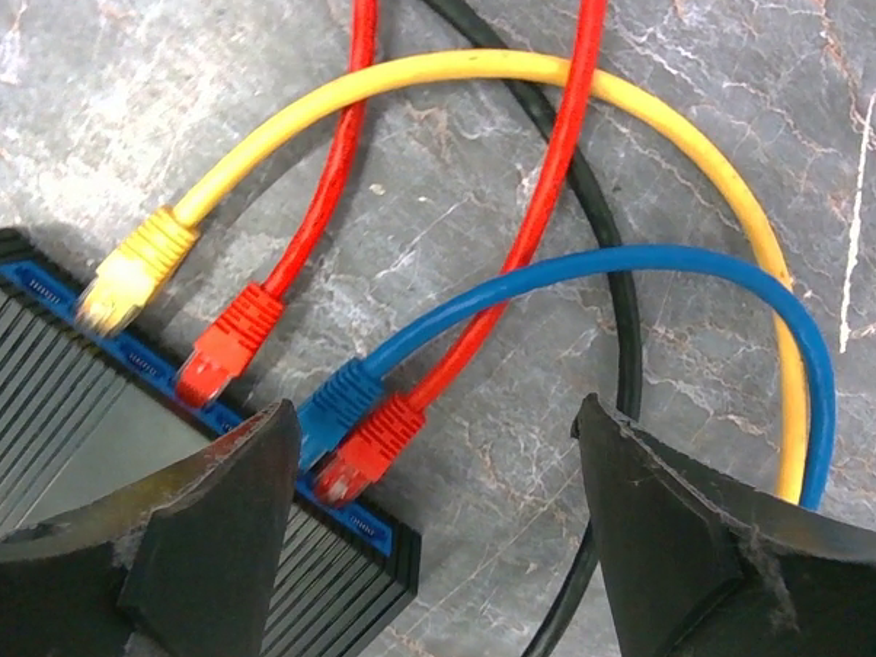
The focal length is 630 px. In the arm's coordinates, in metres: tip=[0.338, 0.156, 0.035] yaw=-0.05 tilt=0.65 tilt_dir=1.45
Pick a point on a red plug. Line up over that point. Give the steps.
Red plug: at (232, 340)
Spot straight below the gripper: (435, 392)
Error right in the picture ≈ -0.050 m
Error up in the picture ≈ 0.016 m
Picture right, in the arm's axes = (cos(yaw), sin(yaw)) = (cos(-0.05), sin(-0.05)) = (0.999, -0.050)
Picture up, in the arm's axes = (-sin(yaw), cos(yaw)) = (0.050, 0.999)
Move = error right × picture right + error up × picture up = -0.050 × (0.999, -0.050) + 0.016 × (0.050, 0.999) = (-0.049, 0.018) m
Target = tip + move = (0.338, 0.156) + (-0.049, 0.018) = (0.289, 0.174) m
Length of the move = √((-0.049)² + 0.018²) = 0.052 m
Already lined up (within 0.02 m)? 0.052 ≥ 0.02, so no
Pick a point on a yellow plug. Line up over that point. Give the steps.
Yellow plug: at (141, 262)
Spot straight below the gripper: (435, 392)
Error right in the picture ≈ -0.070 m
Error up in the picture ≈ 0.036 m
Picture right, in the arm's axes = (cos(yaw), sin(yaw)) = (cos(-0.05), sin(-0.05)) = (0.999, -0.050)
Picture up, in the arm's axes = (-sin(yaw), cos(yaw)) = (0.050, 0.999)
Move = error right × picture right + error up × picture up = -0.070 × (0.999, -0.050) + 0.036 × (0.050, 0.999) = (-0.068, 0.039) m
Target = tip + move = (0.338, 0.156) + (-0.068, 0.039) = (0.270, 0.195) m
Length of the move = √((-0.068)² + 0.039²) = 0.078 m
Already lined up (within 0.02 m)? 0.078 ≥ 0.02, so no
